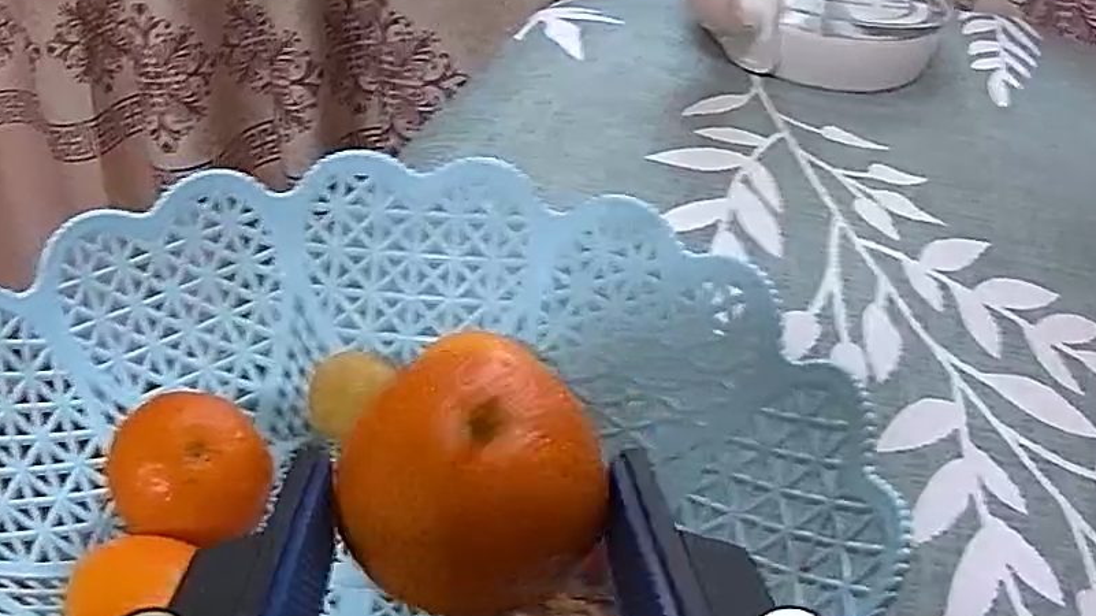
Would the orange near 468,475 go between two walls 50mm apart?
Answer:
Yes.
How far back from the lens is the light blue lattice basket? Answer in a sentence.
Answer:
In this image, the depth of the light blue lattice basket is roughly 236mm.
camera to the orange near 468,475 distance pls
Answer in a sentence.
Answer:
Judging by eye, the orange near 468,475 is 104mm from the camera.
